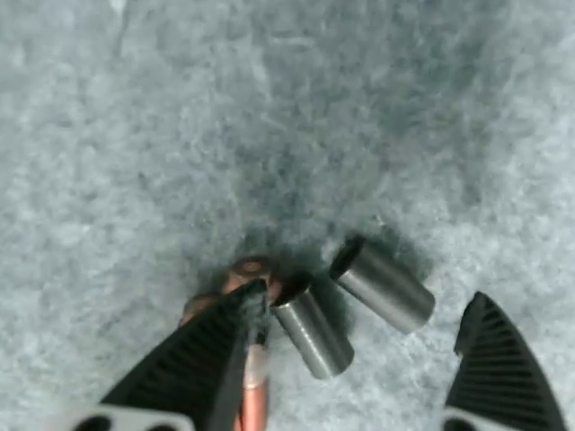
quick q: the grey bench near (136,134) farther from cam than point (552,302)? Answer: No.
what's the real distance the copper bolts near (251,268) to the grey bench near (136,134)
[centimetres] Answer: About 5.6cm, straight-line.
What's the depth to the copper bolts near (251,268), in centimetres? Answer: 13.5cm, roughly.
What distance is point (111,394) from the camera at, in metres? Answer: Depth: 0.079m.
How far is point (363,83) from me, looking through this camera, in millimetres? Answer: Estimated at 125mm.
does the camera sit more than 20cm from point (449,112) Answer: No.
